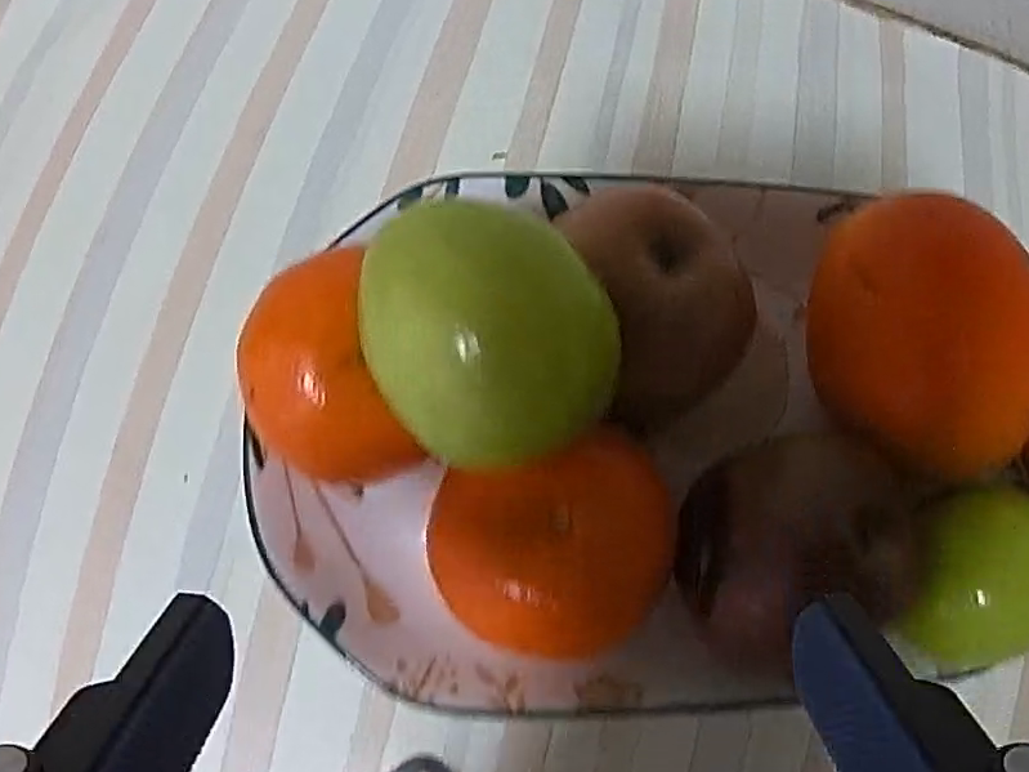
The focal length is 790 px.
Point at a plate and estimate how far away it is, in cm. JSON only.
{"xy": [343, 550], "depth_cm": 21.9}
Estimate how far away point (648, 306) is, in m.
0.185
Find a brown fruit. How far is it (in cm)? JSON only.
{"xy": [679, 289], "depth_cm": 18.7}
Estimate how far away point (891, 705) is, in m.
0.082
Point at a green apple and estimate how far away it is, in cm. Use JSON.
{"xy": [486, 324], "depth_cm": 14.9}
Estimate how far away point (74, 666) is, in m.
0.221
